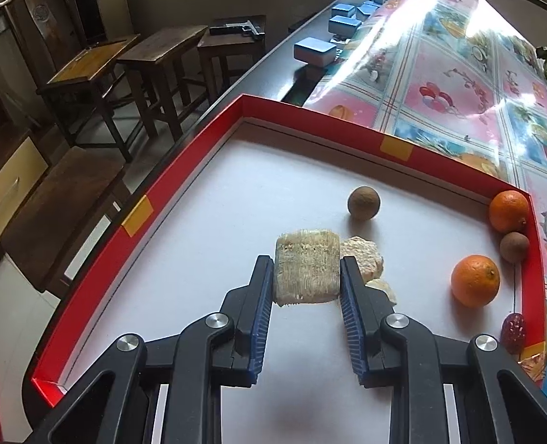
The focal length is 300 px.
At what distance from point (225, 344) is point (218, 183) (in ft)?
0.49

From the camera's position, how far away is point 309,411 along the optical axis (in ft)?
0.42

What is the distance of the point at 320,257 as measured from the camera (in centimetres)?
10.9

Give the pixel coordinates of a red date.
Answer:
[513, 332]

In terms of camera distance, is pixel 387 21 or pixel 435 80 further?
pixel 387 21

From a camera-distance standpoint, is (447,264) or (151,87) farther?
(151,87)

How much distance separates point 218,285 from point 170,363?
97 millimetres

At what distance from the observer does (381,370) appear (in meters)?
0.07

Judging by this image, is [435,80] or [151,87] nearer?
[435,80]

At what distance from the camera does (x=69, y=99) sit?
3.556 feet

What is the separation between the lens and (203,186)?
0.690 feet

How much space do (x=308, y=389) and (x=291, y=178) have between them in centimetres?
14.2

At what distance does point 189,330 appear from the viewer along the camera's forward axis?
8.0cm

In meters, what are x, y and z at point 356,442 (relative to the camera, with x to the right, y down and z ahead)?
(0.038, 0.115, 0.118)

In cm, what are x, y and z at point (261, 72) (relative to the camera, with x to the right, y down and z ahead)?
(-1.7, -17.2, 31.2)

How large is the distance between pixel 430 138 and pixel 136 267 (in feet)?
0.90

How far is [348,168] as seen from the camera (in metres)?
0.22

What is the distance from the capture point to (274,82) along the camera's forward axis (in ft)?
0.97

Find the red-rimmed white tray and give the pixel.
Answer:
(185, 165)
